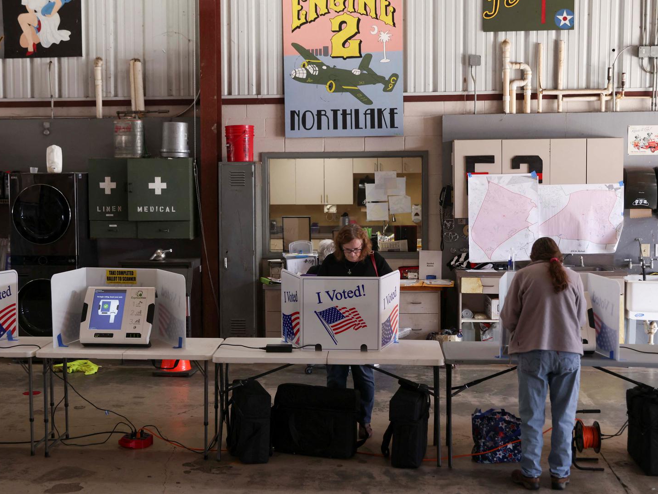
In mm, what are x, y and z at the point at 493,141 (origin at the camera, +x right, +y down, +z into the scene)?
(1540, -985, 6501)

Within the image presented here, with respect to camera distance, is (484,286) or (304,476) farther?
(484,286)

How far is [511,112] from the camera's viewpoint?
22.0 feet

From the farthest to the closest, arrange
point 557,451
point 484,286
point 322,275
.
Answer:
point 484,286
point 322,275
point 557,451

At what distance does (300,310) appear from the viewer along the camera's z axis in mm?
4135

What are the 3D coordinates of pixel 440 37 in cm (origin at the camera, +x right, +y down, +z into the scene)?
(109, -205, 681)

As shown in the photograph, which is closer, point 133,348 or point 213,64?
point 133,348

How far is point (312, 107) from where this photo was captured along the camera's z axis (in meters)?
6.88

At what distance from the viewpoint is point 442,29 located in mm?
6804

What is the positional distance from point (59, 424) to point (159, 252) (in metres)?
2.16

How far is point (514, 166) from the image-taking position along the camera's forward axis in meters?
6.51

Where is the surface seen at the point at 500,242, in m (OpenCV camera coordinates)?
(1.62, -0.04, 6.56)

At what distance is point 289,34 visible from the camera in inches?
271

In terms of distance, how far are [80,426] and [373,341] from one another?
87.1 inches

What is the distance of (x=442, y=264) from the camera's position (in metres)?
6.87

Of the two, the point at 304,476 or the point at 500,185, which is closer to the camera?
the point at 304,476

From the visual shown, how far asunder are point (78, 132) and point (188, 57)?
4.49 feet

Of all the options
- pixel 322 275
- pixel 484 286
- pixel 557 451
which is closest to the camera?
pixel 557 451

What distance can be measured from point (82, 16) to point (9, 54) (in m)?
0.89

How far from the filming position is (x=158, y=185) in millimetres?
6558

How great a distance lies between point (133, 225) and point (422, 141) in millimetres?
2943

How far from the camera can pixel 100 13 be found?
713 centimetres

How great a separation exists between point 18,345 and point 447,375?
106 inches
